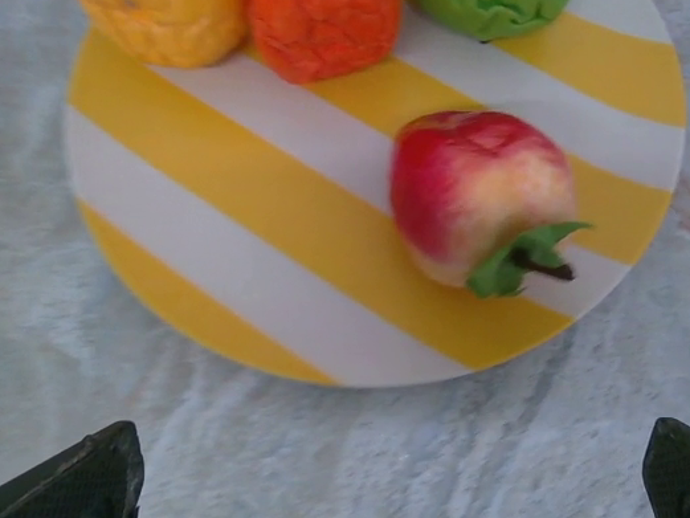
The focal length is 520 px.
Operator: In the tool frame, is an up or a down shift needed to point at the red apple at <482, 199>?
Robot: up
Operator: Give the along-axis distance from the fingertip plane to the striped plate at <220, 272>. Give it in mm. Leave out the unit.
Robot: 100
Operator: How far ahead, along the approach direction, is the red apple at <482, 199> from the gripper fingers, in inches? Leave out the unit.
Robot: 2.9
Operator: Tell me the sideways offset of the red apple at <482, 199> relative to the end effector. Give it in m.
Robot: right 0.026
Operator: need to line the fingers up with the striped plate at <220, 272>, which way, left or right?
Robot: left
